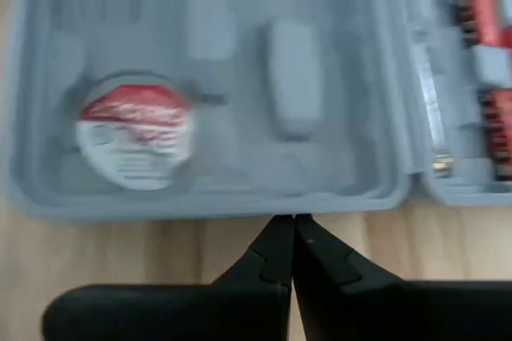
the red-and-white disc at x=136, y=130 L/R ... Left.
